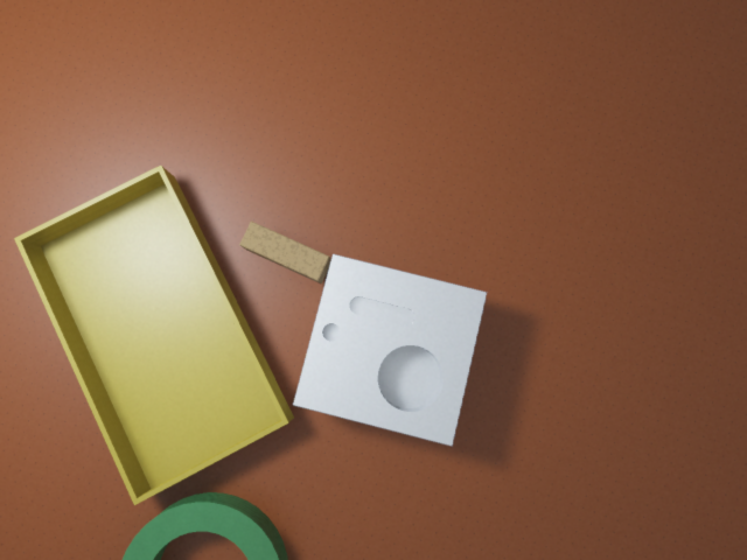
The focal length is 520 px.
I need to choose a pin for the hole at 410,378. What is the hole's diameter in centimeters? 4
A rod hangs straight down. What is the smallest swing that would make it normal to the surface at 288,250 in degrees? 0
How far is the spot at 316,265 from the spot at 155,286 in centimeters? 13
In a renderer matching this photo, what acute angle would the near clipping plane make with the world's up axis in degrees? 83
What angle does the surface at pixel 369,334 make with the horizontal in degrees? 0
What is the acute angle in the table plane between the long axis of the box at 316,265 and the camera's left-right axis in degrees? 25
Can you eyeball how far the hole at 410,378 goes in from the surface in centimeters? 2
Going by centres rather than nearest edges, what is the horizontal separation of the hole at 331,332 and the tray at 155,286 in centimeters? 13
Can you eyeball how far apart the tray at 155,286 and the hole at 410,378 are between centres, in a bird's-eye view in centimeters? 19
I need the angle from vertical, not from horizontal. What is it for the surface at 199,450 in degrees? 90
